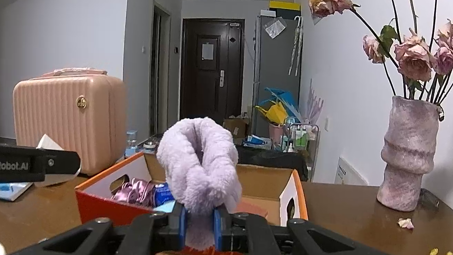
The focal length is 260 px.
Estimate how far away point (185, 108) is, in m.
5.05
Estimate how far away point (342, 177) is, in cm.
128.8
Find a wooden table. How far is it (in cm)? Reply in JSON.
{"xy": [353, 214], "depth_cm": 43.7}
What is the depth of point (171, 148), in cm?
15.4
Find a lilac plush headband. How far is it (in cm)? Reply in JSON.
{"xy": [198, 165], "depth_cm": 13.6}
